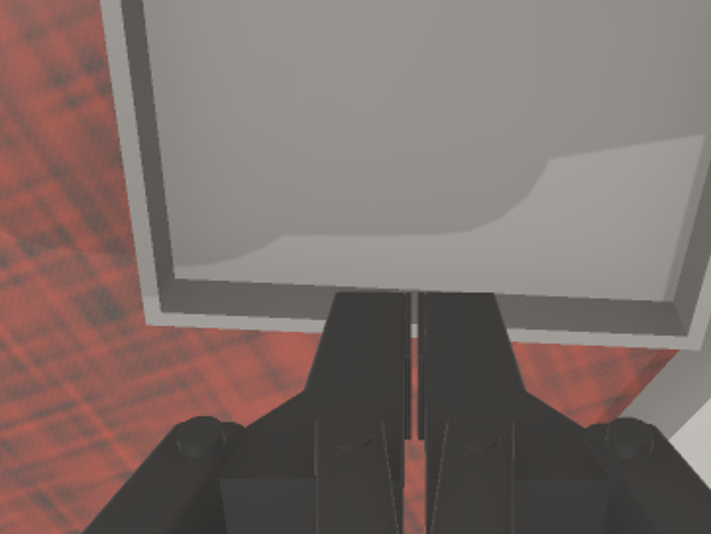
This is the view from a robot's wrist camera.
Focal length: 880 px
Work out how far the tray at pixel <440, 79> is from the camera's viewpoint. 16.3 cm.
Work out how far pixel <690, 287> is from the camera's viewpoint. 17.7 cm.
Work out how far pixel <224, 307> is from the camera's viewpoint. 18.4 cm.
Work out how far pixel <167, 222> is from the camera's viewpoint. 18.4 cm.
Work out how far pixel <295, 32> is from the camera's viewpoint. 16.0 cm.
